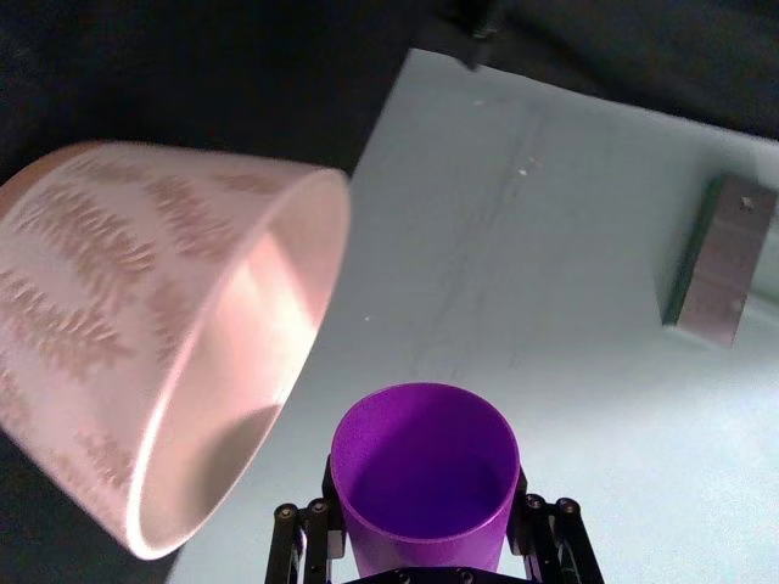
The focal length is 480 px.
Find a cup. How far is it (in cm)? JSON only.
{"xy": [425, 478], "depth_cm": 16.6}
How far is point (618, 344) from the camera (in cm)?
74.7
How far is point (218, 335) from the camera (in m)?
0.221
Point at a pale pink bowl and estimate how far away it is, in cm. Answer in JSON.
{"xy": [160, 342], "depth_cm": 10.6}
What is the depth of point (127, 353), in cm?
10.8
